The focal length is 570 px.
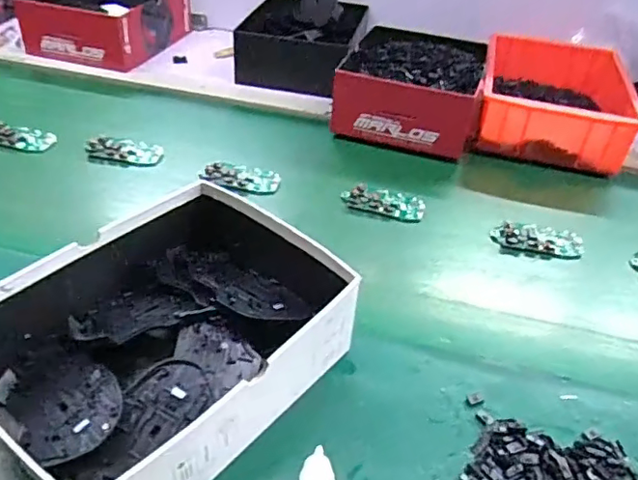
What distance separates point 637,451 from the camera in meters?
0.43

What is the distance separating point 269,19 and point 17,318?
713 millimetres

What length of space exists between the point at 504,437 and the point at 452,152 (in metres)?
0.43

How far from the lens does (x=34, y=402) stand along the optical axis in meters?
0.43

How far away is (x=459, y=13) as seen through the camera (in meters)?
1.22

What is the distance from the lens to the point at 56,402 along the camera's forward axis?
419 millimetres

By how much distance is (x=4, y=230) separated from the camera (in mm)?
606

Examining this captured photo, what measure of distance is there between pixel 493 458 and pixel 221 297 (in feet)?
0.80

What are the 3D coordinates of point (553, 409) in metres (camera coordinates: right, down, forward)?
(0.191, 0.138, 0.459)

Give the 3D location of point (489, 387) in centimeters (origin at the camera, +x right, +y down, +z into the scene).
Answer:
(14.3, 12.3, 47.0)

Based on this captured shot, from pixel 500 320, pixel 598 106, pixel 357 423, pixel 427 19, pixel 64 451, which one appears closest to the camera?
pixel 64 451

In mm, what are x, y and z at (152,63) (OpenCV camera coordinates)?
(-280, -296, 952)

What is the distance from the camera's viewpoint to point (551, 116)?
728 millimetres

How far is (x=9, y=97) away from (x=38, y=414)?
57.0cm

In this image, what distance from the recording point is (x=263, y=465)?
40.8cm

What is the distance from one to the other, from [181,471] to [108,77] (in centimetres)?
70.0

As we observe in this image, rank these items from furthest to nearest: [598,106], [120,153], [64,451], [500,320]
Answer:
[598,106] → [120,153] → [500,320] → [64,451]

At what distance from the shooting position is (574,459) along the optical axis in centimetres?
41.5

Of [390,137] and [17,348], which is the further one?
[390,137]

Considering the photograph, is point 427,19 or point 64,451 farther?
point 427,19

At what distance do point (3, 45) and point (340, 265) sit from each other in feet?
2.72

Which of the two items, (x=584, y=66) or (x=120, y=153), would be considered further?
(x=584, y=66)

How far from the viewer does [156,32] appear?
97.1cm
